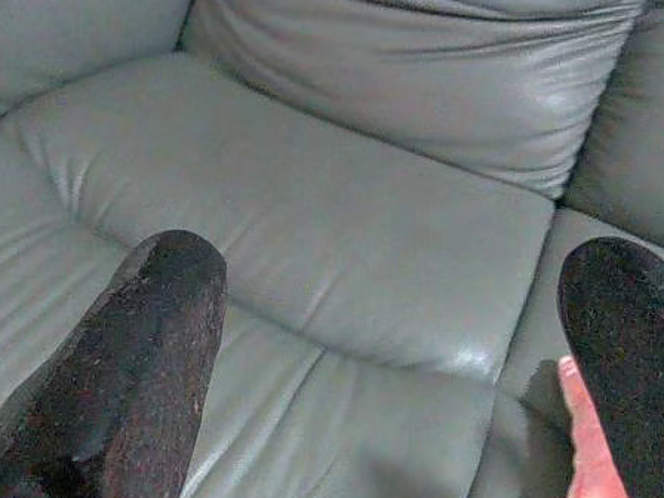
### Which is the more distant of the spot at (375,154) and the spot at (403,368)?
spot at (375,154)

### which one is more distant the spot at (642,337) or the spot at (300,110)
spot at (300,110)

### Depth of the spot at (611,11) from the viewer? [cm] Number only.
63.7

### Give me the depth of the spot at (506,128). [cm] Number only.
67.2

### Compute the depth of the spot at (25,100) in camera coordinates. [cm] Number only.
66.6

